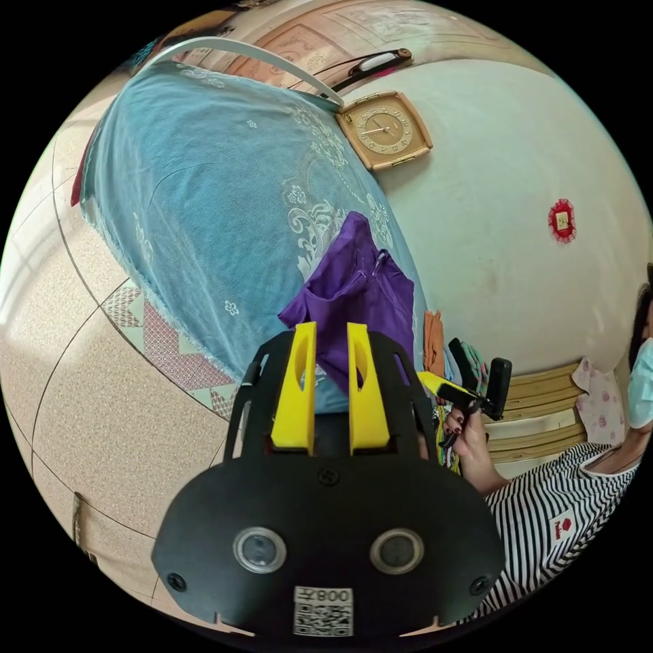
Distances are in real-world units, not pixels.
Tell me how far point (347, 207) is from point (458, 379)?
114.1 cm

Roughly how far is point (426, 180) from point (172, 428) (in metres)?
1.549

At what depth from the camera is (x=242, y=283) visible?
20.7 cm

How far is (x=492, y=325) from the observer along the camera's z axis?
1154 millimetres

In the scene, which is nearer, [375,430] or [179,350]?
[375,430]

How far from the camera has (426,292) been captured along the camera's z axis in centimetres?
121.6

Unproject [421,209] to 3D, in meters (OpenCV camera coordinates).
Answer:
(0.513, -0.667, 0.854)

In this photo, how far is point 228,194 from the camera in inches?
6.89

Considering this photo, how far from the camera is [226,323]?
0.848 feet

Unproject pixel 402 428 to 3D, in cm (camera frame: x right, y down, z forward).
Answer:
(2.8, 3.8, 6.4)

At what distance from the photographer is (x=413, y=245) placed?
1.021 meters

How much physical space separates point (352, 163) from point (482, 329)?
145.7cm

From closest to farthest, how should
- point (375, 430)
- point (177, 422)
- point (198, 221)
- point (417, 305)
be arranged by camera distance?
point (375, 430)
point (198, 221)
point (177, 422)
point (417, 305)

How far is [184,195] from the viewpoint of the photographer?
14.1cm

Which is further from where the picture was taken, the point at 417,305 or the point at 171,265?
the point at 417,305

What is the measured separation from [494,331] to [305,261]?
1.642 meters

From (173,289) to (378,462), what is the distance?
0.357 m

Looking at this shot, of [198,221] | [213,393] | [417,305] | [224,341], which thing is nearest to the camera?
[198,221]

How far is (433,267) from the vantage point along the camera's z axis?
1071mm

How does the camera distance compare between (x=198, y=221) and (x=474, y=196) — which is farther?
(x=474, y=196)

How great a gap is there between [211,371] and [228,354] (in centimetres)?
34.5

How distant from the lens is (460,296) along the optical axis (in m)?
1.129

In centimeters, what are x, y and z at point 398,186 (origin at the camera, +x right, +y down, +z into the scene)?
(37.3, -77.0, 80.7)
